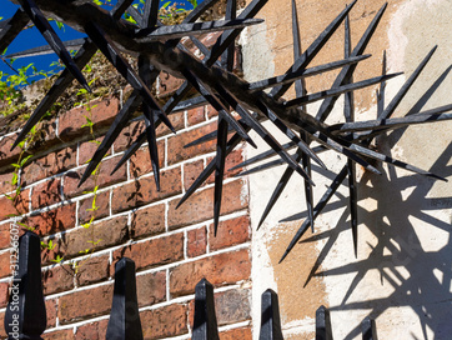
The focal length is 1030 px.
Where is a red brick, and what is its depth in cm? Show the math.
Position in the image: (210, 271)
Opposite edges: (170, 283), (249, 260)
Size in pixels = √((249 - 170)² + (283 - 260)²) = 82 px
Physical size ≈ 19.4 cm
Depth = focal length × physical size / size in pixels = 1030 × 19.4 / 82 = 243.7 cm
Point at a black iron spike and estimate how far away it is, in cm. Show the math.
Position in the image: (348, 161)
Opposite edges: (346, 19), (356, 256)
Size in pixels = √((356 - 346)² + (256 - 19)²) = 237 px
Physical size ≈ 52.5 cm
Depth = focal length × physical size / size in pixels = 1030 × 52.5 / 237 = 228.2 cm
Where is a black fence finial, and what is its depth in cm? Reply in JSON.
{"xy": [124, 313], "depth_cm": 171.6}
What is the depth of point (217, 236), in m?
2.458
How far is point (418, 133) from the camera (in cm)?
219.7
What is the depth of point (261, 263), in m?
2.337
